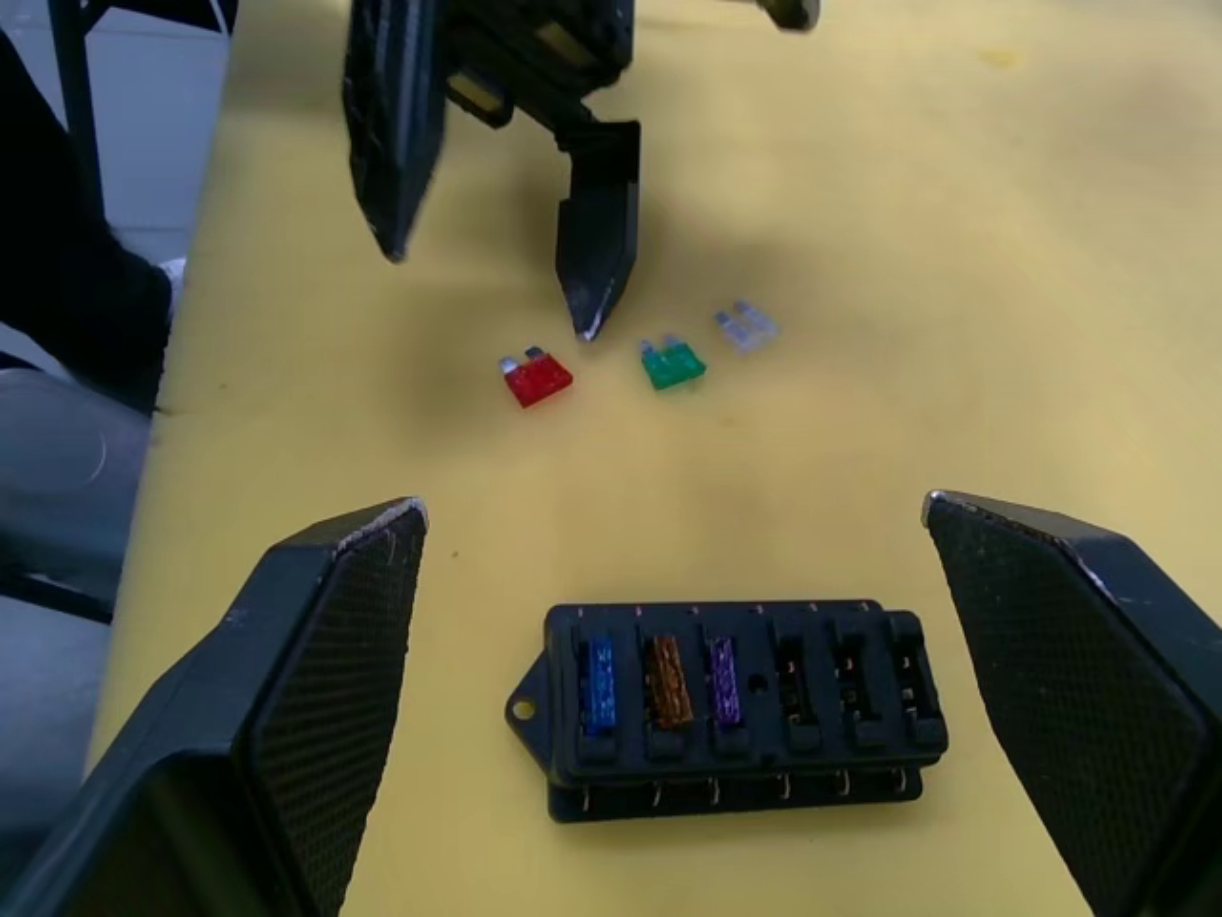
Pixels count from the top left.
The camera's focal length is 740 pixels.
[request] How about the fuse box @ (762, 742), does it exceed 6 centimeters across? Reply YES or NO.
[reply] NO.
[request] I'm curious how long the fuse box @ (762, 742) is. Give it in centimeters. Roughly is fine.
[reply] 10 centimeters.
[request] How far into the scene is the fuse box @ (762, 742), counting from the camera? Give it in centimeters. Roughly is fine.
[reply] 17 centimeters.
